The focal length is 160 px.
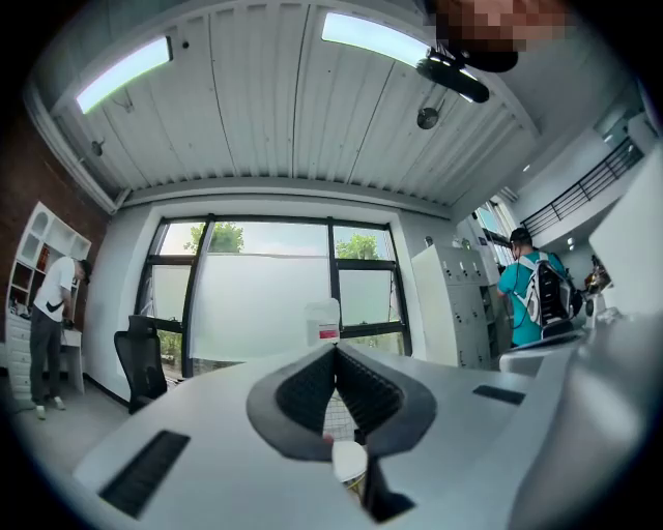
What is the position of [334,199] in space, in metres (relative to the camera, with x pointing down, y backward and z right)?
(-0.859, -1.903, 0.013)

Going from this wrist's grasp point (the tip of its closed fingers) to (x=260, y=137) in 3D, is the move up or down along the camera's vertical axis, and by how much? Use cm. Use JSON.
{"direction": "up", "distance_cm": 136.6}

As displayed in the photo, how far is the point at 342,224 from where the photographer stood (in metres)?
2.16

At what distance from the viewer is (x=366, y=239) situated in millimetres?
2213

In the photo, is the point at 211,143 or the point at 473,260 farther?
the point at 473,260

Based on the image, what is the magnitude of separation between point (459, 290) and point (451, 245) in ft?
3.79

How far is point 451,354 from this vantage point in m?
1.09

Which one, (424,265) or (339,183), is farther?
(339,183)

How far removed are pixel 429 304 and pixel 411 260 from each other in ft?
1.86

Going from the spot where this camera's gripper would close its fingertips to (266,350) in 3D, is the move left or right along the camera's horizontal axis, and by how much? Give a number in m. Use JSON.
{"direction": "left", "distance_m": 0.705}

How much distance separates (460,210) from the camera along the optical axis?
83.78 inches

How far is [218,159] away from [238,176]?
1.074 feet

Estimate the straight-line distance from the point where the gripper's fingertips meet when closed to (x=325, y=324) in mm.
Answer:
993

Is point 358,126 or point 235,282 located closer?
point 358,126

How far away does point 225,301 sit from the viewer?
153.6cm

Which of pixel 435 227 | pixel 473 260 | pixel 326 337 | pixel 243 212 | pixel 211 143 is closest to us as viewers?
pixel 326 337

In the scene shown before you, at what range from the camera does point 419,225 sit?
2064 mm

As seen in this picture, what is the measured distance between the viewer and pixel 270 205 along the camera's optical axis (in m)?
1.80

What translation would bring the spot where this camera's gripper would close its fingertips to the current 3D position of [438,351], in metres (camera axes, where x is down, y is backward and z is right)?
(0.776, -1.130, 1.018)

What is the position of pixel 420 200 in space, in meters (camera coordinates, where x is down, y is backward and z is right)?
(-1.026, -2.135, 1.347)

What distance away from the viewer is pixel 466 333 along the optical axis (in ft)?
3.67

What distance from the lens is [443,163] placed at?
1.53 metres

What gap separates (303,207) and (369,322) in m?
1.65

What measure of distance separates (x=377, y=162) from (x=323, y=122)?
76.5 cm

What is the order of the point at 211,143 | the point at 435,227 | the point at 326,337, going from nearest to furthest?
1. the point at 326,337
2. the point at 211,143
3. the point at 435,227

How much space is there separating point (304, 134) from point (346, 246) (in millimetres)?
1422

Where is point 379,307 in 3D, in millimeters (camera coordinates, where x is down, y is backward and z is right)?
(527, -1893, 588)
